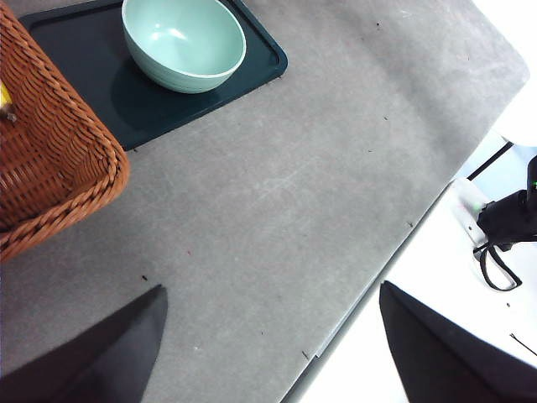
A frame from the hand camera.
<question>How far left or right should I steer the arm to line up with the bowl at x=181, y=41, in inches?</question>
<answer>Estimate: 4.2in left.</answer>
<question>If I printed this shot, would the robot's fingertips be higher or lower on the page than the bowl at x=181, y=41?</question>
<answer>In the shot, the robot's fingertips appear lower than the bowl at x=181, y=41.</answer>
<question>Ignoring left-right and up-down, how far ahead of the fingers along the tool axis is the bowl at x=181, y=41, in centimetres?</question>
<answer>Estimated 36.2cm.</answer>
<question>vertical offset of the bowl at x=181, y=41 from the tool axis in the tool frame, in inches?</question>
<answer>Move 3.5in up.</answer>
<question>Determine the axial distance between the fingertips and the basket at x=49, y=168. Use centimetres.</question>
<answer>19.9cm in the pointing direction.</answer>
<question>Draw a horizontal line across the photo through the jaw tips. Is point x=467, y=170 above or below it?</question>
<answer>In the photo, point x=467, y=170 is above the jaw tips.</answer>
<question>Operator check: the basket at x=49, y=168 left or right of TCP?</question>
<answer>Going by the photo, left.</answer>
